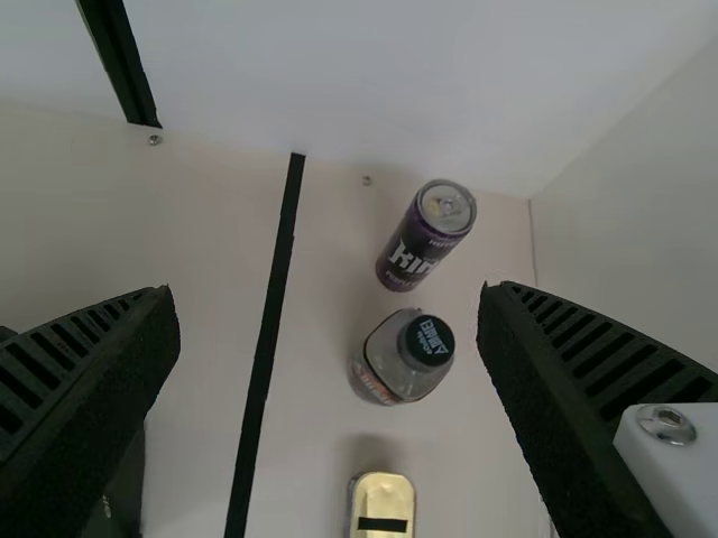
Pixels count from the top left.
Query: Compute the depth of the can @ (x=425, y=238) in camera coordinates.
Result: 15.1 inches
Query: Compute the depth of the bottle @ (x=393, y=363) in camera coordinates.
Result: 13.2 inches
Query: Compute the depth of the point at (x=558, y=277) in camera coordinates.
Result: 20.0 inches
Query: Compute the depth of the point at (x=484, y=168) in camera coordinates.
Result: 21.4 inches
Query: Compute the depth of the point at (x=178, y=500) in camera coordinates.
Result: 15.3 inches
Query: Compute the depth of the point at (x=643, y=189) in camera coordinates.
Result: 15.8 inches
